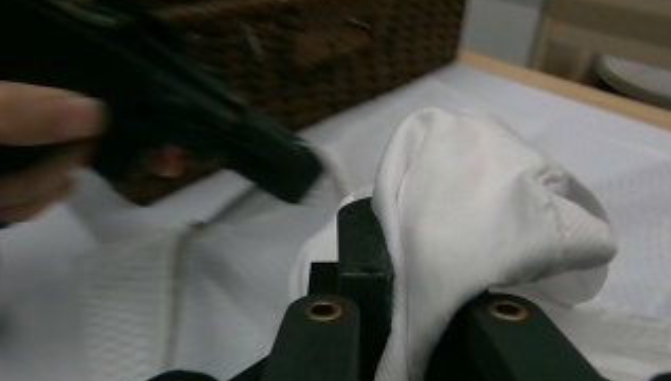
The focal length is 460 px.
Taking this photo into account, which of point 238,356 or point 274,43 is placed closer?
point 238,356

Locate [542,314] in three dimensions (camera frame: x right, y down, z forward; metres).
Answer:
(0.033, 0.020, 0.071)

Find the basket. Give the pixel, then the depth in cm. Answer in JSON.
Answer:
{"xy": [322, 17], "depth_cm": 34.0}

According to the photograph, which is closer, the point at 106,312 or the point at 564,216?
the point at 564,216

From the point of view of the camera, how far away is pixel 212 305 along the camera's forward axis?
24.2 centimetres

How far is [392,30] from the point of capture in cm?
40.7

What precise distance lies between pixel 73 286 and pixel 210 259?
75 mm

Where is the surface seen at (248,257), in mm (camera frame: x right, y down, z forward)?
(-50, 39, 269)

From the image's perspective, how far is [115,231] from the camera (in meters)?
0.291

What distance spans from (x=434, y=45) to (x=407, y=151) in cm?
38.8

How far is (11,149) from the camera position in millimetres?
173

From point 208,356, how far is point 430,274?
0.170 m

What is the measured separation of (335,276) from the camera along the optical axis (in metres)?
0.088

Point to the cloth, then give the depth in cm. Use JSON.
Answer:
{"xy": [490, 208], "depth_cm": 8.7}

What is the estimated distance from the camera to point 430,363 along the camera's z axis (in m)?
0.079

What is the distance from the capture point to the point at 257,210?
0.996ft

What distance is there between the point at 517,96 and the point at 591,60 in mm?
1516

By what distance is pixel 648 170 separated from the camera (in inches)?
13.28

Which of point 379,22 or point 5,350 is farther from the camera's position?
point 379,22
